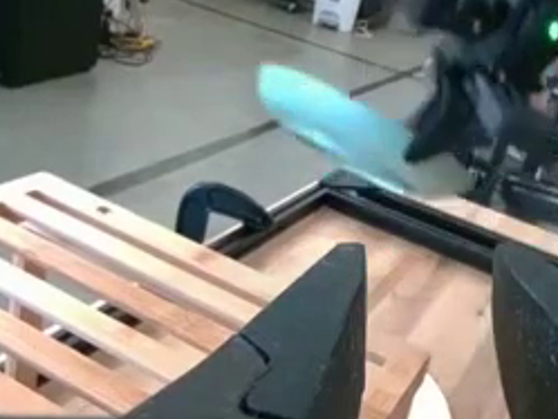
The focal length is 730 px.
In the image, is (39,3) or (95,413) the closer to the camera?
(95,413)

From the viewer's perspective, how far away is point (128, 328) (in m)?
0.336

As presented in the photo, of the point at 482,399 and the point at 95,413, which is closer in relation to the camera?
the point at 95,413

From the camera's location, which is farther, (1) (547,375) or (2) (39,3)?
(2) (39,3)

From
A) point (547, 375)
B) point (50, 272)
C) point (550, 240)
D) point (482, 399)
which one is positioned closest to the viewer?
point (547, 375)

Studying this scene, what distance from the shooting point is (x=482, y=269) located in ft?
2.680

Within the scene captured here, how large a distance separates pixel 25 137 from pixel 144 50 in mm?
1379

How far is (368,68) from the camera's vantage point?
16.304 ft

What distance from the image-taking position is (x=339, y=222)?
2.810 feet

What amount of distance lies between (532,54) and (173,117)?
3.231 meters

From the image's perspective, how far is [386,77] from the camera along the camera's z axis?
484.6 centimetres

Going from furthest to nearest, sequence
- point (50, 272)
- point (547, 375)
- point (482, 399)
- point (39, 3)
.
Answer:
point (39, 3) > point (482, 399) > point (50, 272) > point (547, 375)

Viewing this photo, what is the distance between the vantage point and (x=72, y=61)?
375.3 cm

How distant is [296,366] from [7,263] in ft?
1.127

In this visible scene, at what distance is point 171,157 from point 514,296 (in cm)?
307.8

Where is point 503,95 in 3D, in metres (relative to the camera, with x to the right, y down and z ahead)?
(0.134, -0.068, 0.416)

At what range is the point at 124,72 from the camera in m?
4.058

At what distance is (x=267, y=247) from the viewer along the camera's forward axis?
77.3cm

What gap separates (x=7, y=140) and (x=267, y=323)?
3138 mm

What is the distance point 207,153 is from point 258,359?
125.36 inches

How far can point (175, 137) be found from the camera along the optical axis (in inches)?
131.47

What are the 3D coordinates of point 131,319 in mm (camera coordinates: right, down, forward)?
(-69, 52, 364)

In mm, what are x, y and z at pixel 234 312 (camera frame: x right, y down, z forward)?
(-20, 48, 357)
